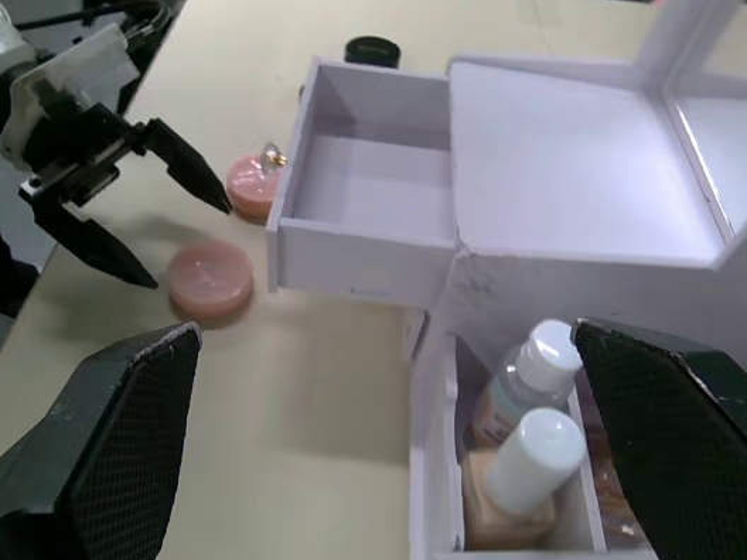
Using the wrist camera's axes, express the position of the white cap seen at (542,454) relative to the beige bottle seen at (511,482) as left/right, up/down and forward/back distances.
Right 0.7 centimetres, up 1.4 centimetres, back 1.3 centimetres.
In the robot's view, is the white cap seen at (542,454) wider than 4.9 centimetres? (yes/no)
No.
